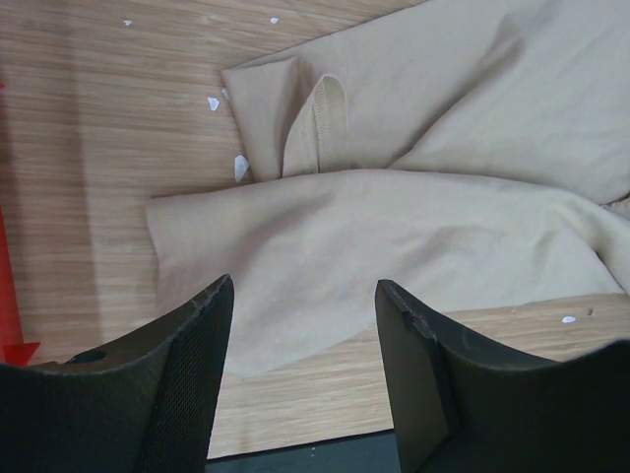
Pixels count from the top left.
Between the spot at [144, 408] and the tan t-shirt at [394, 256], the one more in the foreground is the spot at [144, 408].
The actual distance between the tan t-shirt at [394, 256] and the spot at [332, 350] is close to 8.8 cm.
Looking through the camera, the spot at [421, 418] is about 9.2 cm away.
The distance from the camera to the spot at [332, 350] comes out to 30.2 cm.
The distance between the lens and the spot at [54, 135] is 21.2 cm.
